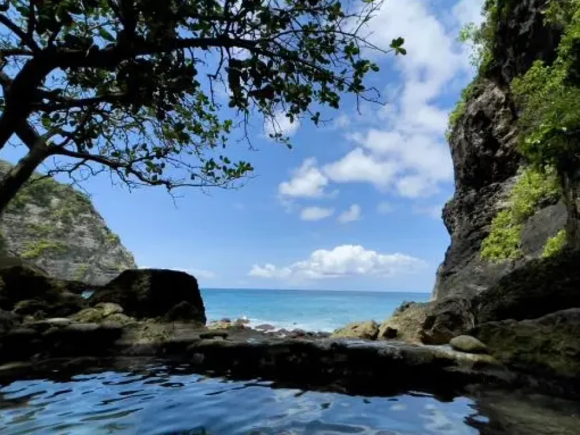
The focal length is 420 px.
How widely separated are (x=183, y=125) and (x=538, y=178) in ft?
44.8

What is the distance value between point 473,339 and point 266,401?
319 centimetres

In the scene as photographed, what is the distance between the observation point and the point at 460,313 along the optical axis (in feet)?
30.7

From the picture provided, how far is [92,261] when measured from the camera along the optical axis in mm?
71065

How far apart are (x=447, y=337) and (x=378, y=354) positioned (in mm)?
3606

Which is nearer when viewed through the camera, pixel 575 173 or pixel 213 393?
pixel 213 393

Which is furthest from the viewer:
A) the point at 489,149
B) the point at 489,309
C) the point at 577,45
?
the point at 489,149

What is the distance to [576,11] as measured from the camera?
10.4 m

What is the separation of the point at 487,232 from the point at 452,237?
3.01 metres

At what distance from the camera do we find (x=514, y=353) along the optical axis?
5453 millimetres

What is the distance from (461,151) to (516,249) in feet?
26.5

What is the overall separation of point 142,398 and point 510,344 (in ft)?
16.1

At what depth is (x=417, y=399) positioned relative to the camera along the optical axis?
4.91m

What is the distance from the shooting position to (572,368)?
15.5 feet

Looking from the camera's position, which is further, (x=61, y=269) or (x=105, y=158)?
(x=61, y=269)

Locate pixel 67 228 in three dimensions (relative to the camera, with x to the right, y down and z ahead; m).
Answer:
(-37.18, 1.93, 71.43)

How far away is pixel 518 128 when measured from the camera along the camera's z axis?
1743 centimetres

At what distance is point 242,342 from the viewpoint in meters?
7.33

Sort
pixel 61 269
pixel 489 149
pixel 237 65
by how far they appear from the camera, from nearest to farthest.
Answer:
pixel 237 65 < pixel 489 149 < pixel 61 269

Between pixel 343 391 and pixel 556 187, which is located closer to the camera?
pixel 343 391

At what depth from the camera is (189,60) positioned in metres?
5.44

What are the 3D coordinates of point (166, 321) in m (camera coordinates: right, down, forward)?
(-3.05, 2.57, 10.44)

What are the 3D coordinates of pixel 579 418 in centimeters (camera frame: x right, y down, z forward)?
(274, 190, 384)
